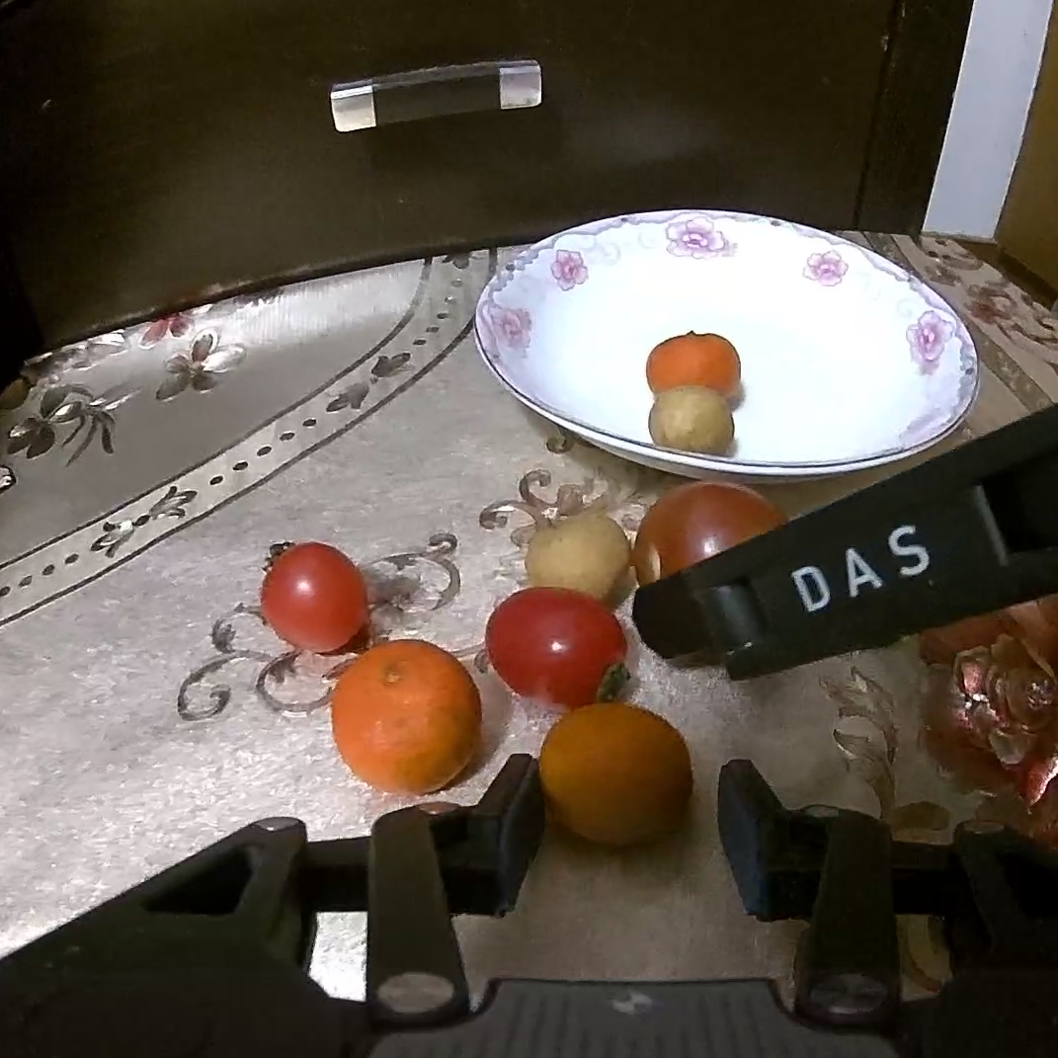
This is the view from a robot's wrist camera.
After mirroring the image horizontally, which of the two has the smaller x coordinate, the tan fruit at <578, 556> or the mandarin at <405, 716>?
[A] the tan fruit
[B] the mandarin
A
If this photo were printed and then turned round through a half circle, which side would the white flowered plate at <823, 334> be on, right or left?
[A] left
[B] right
A
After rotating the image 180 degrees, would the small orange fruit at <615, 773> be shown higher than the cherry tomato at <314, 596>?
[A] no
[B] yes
B
